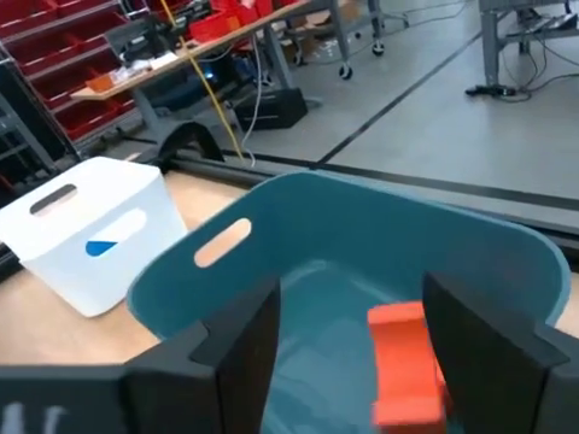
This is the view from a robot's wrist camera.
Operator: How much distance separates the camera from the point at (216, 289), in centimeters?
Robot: 27.2 centimeters
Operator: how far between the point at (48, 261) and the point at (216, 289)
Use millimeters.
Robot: 147 millimeters
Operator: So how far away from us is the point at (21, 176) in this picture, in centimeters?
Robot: 347.1 centimeters
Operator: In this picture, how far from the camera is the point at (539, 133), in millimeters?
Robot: 1794 millimeters
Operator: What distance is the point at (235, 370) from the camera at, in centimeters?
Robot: 6.6 centimeters
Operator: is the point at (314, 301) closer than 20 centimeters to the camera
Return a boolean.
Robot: false
